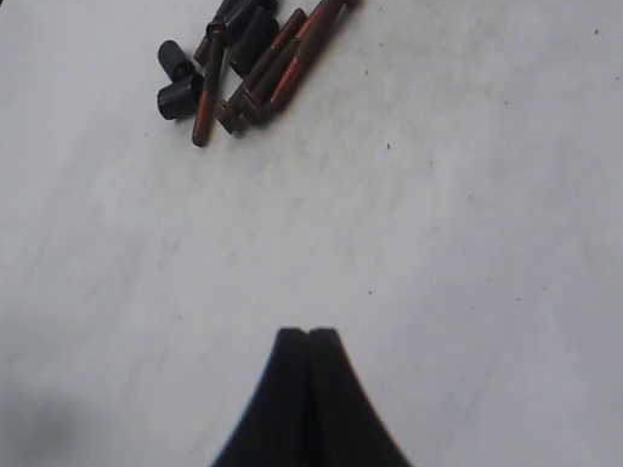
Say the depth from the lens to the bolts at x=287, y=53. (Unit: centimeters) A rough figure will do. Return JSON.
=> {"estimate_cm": 31}
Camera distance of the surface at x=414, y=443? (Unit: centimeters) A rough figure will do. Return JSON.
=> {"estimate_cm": 19}
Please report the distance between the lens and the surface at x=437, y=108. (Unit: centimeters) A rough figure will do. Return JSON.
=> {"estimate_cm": 25}
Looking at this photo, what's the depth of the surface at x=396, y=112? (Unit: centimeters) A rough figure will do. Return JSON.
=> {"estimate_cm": 26}
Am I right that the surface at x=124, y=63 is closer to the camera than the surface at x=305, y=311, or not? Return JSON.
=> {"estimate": false}
